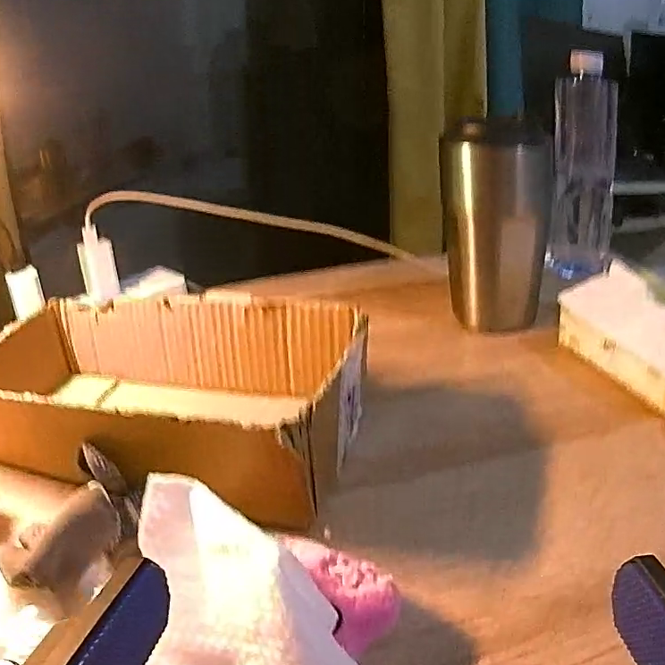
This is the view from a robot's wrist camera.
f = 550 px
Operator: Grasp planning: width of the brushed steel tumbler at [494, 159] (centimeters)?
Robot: 8.0 cm
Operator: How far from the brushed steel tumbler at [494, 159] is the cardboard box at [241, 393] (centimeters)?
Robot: 24.0 cm
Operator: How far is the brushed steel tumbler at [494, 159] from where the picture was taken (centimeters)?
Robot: 35.4 cm
